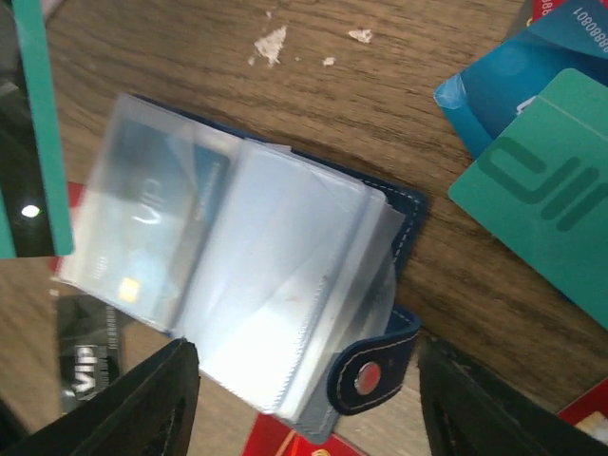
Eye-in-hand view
Would you say point column 483, row 31 is behind point column 22, row 292, depth-wise, from the camera's view?
Answer: No
Point column 533, row 346 nearer to the lens than point column 220, row 284?
Answer: Yes
Camera distance of point column 390, row 46? No need to be exact.
Answer: It's roughly 6 in from the lens.
Which sits in front relative to the camera, point column 272, row 213 or point column 596, row 306?
Answer: Point column 596, row 306 is in front.
Distance of point column 22, row 292 relative to point column 596, row 306? No need to be exact.
Answer: roughly 12 in
